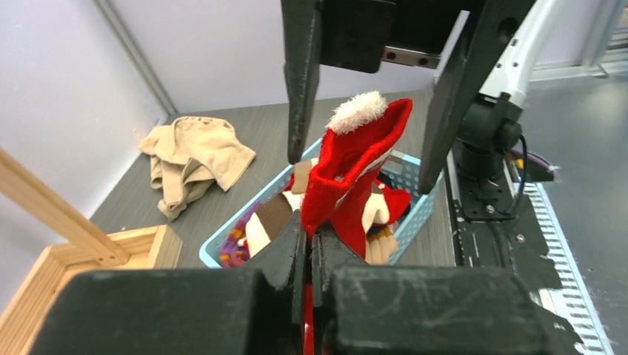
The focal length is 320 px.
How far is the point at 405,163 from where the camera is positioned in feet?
1.54

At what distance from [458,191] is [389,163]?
0.12m

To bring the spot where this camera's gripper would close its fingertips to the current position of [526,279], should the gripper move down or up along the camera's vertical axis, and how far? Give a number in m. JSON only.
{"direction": "down", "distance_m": 0.106}

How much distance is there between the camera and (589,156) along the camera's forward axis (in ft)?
1.63

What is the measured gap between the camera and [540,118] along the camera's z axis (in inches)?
22.75

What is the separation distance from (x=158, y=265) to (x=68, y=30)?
55.6cm

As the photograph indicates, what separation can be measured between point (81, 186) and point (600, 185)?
942 mm

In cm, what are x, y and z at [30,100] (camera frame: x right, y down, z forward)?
(-53.5, -14.9, 59.8)

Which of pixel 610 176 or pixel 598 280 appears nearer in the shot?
pixel 598 280

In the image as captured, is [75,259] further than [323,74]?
No

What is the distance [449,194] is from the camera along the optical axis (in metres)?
0.51

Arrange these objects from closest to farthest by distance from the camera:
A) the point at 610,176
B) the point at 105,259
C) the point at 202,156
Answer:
the point at 610,176 → the point at 105,259 → the point at 202,156

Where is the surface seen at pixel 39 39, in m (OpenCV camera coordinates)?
(-0.533, -0.273, 0.616)

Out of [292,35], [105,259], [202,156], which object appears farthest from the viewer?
[202,156]

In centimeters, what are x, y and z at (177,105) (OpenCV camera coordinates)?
(-39.7, -21.6, 92.7)

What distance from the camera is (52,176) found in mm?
629

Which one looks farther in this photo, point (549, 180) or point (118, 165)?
point (118, 165)

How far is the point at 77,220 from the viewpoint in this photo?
1.543ft

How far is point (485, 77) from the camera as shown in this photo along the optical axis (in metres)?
0.14

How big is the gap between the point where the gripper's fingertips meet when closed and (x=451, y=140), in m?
0.08

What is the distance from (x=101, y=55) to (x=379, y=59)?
798 mm

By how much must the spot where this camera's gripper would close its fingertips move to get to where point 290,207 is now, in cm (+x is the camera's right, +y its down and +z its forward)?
(-2.8, 2.0, 27.9)

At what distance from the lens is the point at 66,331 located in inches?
1.20

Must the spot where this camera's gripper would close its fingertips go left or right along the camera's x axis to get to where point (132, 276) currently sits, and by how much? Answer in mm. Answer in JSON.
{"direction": "left", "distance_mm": 17}

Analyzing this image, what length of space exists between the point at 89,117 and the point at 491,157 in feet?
2.64

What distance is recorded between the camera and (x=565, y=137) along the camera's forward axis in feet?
1.75

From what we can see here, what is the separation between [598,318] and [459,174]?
24.4 cm
